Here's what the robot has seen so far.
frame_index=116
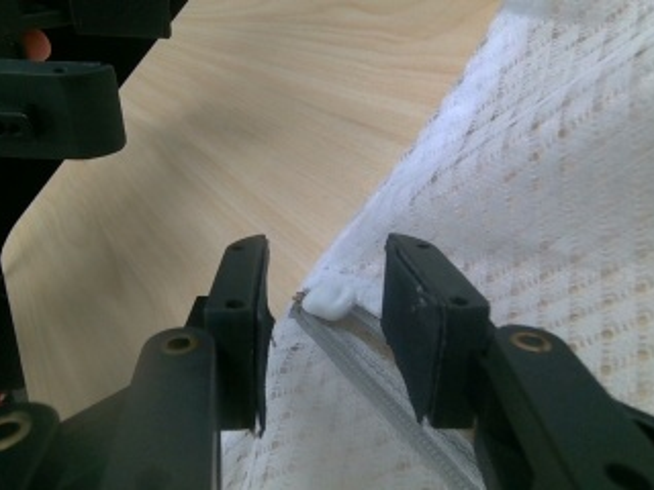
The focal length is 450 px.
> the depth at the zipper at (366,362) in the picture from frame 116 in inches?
That's 4.9 in.
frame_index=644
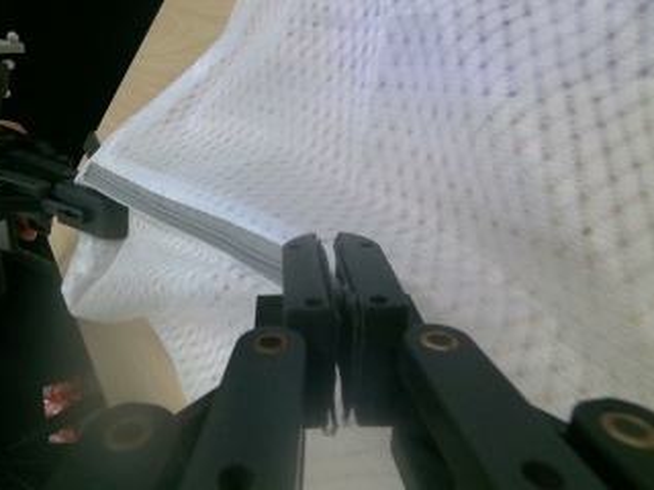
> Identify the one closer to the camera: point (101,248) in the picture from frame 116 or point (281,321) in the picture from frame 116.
Point (281,321) in the picture from frame 116 is in front.
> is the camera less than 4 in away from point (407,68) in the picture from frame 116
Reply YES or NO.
NO.
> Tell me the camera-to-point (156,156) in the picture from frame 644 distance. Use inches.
Close to 8.2 in.
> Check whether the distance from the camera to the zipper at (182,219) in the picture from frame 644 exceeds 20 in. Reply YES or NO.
NO.
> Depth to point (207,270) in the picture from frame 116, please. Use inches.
Maybe 7.0 in.
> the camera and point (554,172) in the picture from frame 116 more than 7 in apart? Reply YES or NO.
NO.
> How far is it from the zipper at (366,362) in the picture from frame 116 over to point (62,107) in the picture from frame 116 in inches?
Best guess: 4.0 in.
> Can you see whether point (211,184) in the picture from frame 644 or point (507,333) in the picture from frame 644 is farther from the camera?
My answer is point (211,184) in the picture from frame 644.
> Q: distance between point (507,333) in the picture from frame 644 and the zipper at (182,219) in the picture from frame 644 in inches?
That's roughly 5.1 in.
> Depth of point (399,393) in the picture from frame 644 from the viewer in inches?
Its depth is about 3.1 in.
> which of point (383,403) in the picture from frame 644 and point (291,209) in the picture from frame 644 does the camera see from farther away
Point (291,209) in the picture from frame 644.
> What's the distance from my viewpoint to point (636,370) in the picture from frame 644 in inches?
Approximately 3.8 in.
